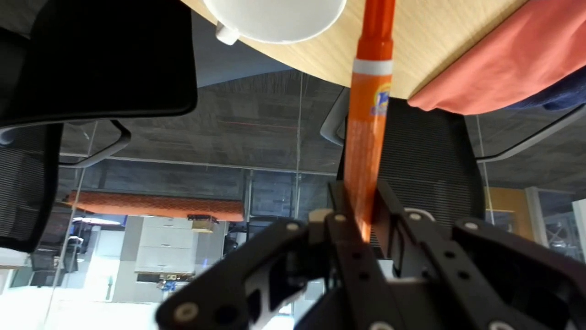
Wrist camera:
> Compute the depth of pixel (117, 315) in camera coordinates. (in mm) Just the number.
4822
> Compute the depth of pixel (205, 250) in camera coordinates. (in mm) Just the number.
4892
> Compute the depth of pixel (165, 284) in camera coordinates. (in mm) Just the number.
4941
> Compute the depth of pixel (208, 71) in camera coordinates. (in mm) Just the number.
886
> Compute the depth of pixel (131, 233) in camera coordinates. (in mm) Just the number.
5008
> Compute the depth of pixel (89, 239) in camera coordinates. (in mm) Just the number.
4976
